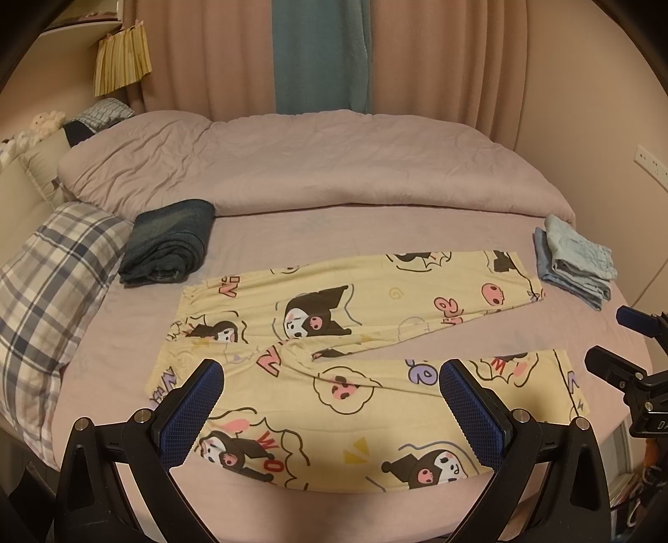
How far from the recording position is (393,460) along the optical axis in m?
0.24

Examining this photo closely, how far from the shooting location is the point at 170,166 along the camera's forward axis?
675mm

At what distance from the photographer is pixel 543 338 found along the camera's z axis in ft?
1.11

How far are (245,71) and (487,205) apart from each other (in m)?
1.23

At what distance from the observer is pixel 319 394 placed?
308 millimetres

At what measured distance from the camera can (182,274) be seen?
44.5cm

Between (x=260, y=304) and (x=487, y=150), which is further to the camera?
(x=487, y=150)

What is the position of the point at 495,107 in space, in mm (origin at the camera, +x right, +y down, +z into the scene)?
(916, -1000, 985)

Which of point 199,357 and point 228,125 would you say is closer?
point 199,357

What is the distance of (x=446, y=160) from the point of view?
2.218ft

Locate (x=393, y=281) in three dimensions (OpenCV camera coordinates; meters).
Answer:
(0.103, -0.005, 0.440)

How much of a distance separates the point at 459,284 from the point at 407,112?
1099 millimetres

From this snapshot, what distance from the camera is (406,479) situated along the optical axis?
0.23 metres

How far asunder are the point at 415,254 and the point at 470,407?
437 mm

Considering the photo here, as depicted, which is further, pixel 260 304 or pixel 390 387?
pixel 260 304

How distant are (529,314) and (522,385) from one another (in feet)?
0.50

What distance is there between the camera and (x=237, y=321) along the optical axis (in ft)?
1.29
